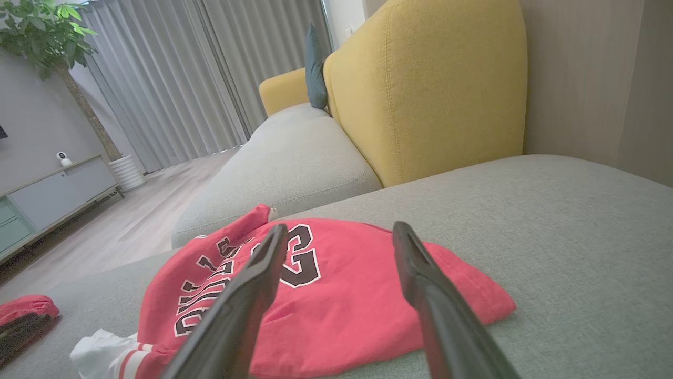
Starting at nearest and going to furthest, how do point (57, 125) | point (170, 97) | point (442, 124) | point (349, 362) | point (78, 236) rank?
point (349, 362) → point (442, 124) → point (78, 236) → point (57, 125) → point (170, 97)

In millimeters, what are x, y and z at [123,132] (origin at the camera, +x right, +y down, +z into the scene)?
(-2865, -1043, 3402)

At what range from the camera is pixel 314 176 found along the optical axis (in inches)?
25.97

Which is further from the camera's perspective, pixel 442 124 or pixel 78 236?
pixel 78 236

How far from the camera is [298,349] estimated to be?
0.672ft

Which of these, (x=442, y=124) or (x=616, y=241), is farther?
(x=442, y=124)

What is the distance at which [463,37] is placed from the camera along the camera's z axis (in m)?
0.45

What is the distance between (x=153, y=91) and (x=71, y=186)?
1.72 m

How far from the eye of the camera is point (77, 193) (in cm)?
218.3

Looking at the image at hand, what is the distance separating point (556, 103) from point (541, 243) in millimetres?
391

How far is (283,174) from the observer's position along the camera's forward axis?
69.8 centimetres

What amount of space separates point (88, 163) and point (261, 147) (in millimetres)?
2427

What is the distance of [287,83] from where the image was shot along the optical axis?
8.379 feet

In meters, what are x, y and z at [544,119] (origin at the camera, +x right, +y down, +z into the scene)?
(0.416, -0.182, 0.505)

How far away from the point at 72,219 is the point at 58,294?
9.598 feet

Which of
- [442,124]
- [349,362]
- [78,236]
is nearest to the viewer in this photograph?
[349,362]

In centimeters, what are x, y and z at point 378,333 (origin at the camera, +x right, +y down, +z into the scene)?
(3.1, 9.2, 19.3)

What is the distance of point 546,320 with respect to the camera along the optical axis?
0.18 m

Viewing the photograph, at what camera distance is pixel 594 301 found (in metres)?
0.18

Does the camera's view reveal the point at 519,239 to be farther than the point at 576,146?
No

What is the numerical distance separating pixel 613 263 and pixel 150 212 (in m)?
2.45

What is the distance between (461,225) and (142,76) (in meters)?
4.23

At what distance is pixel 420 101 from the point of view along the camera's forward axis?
0.49m
